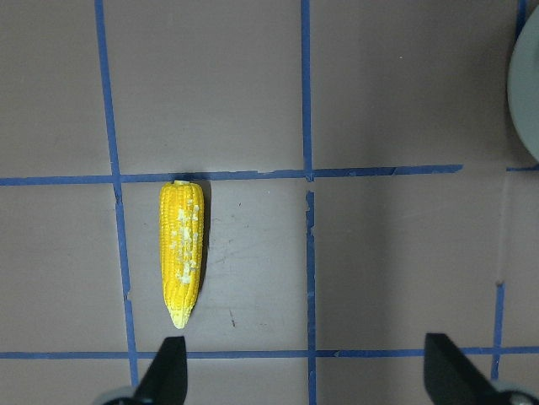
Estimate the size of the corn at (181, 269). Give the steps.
Physical span: about 18.0 cm
Endpoints: (181, 181), (181, 327)
Apparent span = 327 - 181 = 146 px
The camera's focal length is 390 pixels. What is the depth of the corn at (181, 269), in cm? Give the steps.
Depth = focal length * physical span / apparent span = 390 * 18.0 / 146 = 48.1 cm
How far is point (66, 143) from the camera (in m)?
0.48
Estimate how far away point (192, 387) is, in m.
0.53
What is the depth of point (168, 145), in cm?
47.8
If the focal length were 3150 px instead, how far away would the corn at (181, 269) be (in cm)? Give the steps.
Depth = focal length * physical span / apparent span = 3150 * 18.0 / 146 = 388.4 cm
